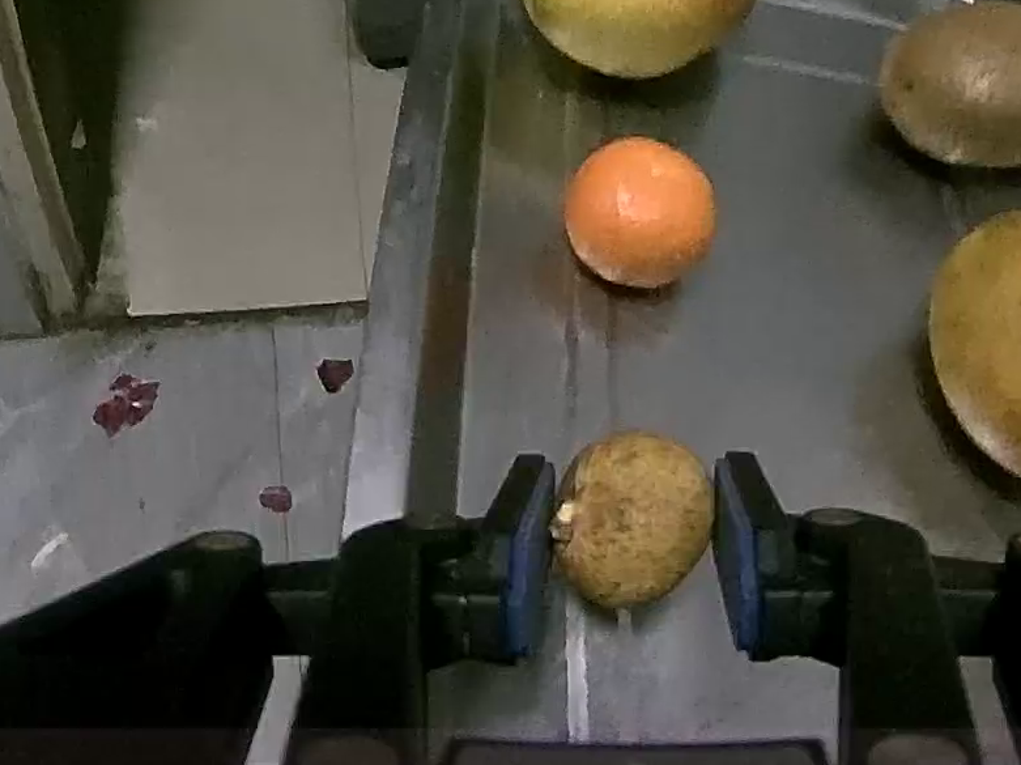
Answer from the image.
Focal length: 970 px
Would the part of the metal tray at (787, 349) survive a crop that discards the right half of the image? No.
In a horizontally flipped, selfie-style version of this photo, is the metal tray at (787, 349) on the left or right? Left.
